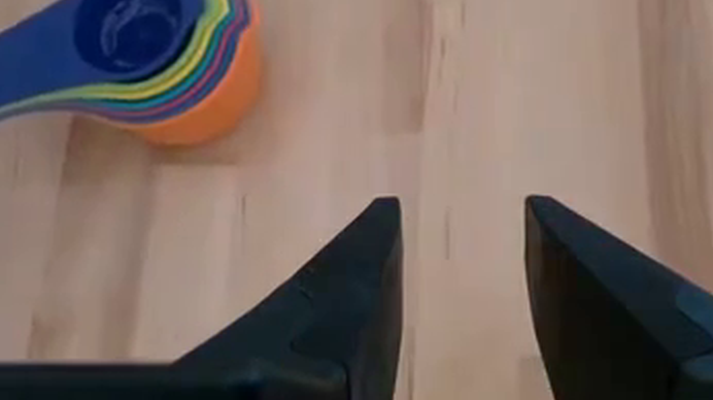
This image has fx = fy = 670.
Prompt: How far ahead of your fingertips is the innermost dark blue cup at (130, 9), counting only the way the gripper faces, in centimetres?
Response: It's 20.0 centimetres.

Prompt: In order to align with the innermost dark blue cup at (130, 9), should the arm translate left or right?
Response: From what I can see, left.

